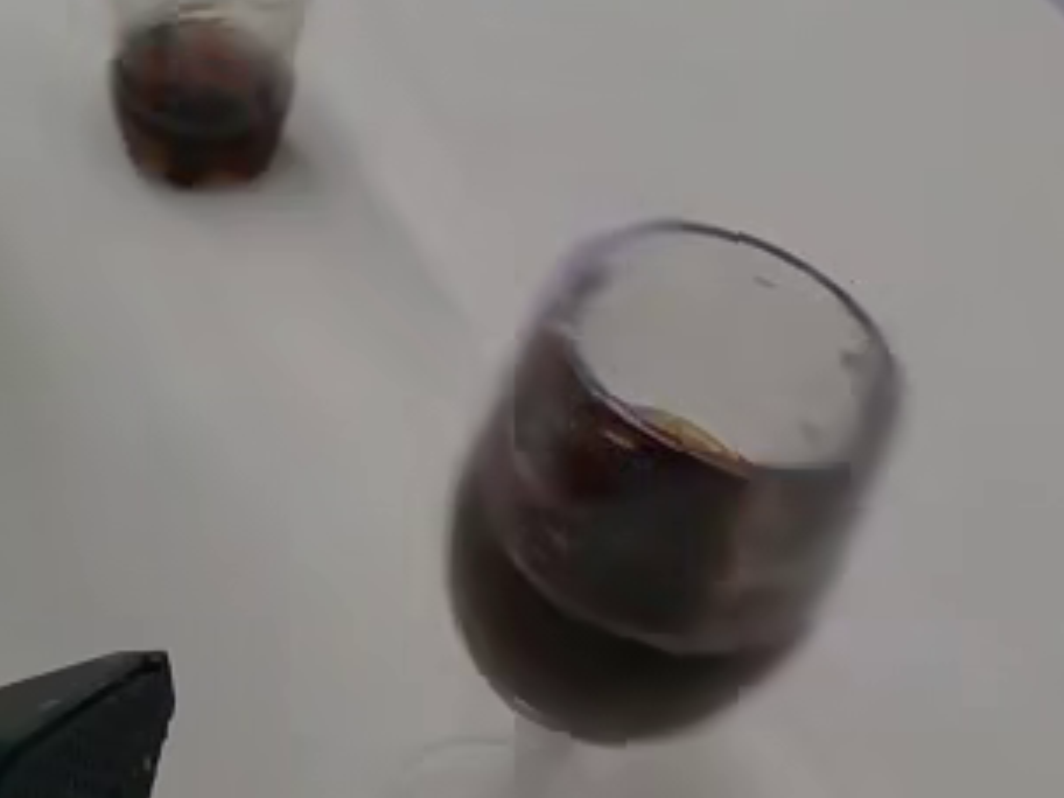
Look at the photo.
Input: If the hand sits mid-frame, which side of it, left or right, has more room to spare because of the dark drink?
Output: right
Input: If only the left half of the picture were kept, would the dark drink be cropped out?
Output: no
